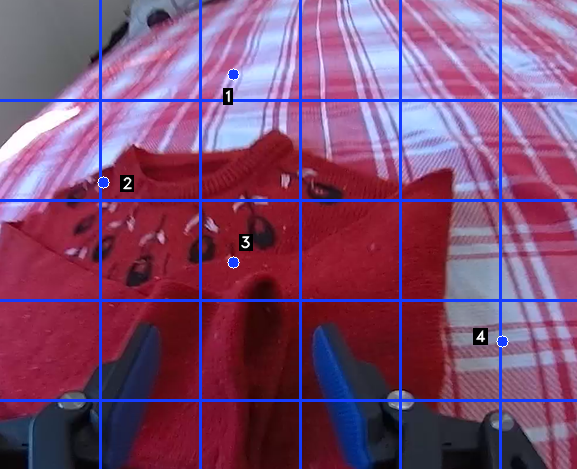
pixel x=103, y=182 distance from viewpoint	0.32 m
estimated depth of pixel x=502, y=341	0.15 m
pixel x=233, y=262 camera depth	0.22 m
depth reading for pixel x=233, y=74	0.46 m
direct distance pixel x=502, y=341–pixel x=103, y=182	0.35 m
